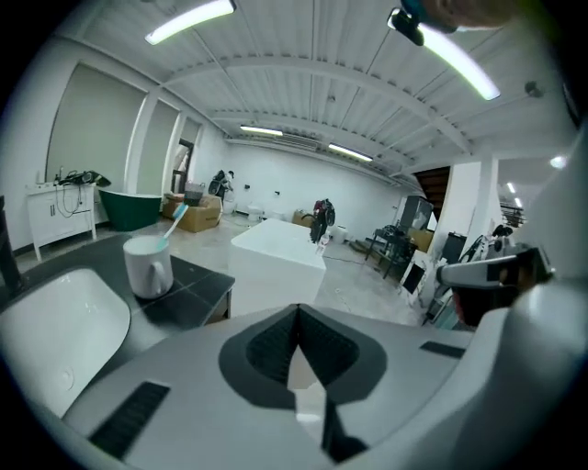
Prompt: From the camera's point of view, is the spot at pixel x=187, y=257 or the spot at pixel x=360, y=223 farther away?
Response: spot at pixel x=360, y=223

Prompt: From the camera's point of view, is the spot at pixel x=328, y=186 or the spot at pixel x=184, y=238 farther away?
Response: spot at pixel x=328, y=186

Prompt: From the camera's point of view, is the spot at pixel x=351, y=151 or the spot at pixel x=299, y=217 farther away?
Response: spot at pixel x=299, y=217

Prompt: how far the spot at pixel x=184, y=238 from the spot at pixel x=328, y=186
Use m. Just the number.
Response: 4.14

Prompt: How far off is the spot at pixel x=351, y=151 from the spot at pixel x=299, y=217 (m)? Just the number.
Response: 2.21

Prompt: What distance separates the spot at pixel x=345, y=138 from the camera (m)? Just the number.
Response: 2.68

